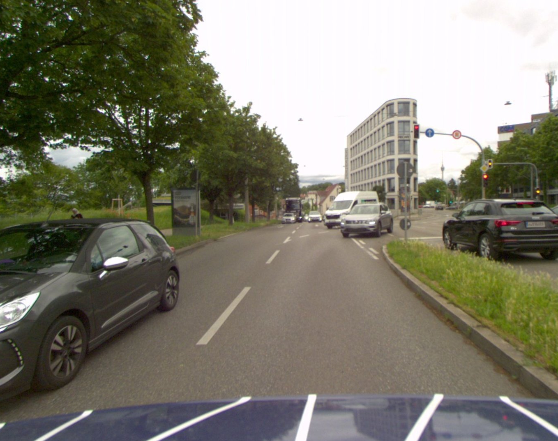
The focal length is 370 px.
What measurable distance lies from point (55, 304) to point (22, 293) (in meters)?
0.38

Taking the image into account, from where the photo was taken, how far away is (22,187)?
17542 millimetres

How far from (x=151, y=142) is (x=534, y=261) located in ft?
42.3

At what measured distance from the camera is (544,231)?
8.27 meters

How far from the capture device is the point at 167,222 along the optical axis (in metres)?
31.3

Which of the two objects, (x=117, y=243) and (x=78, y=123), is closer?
(x=117, y=243)

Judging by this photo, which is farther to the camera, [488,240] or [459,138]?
[459,138]

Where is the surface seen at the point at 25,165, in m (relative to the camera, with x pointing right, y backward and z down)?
(-9.45, -15.06, -2.10)

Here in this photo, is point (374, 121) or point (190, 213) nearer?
point (190, 213)

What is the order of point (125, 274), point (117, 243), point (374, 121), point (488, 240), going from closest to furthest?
point (125, 274) < point (117, 243) < point (488, 240) < point (374, 121)

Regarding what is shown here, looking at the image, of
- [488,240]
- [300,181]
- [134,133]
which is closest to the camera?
[488,240]

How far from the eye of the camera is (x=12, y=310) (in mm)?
3347

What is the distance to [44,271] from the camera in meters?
5.04

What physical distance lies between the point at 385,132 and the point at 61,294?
72.7 m

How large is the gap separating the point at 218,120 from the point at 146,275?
12.0 metres

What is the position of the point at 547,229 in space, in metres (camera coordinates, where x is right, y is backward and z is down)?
(6.35, -8.22, 0.20)

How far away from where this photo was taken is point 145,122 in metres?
15.2

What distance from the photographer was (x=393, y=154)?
66.3 m

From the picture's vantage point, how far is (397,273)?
8.08 meters

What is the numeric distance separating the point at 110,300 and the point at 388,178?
68236mm

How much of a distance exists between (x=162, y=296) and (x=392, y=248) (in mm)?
8742

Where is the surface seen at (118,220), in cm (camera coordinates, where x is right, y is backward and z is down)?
(-1026, -2551, 0)

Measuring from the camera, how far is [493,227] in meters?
8.56
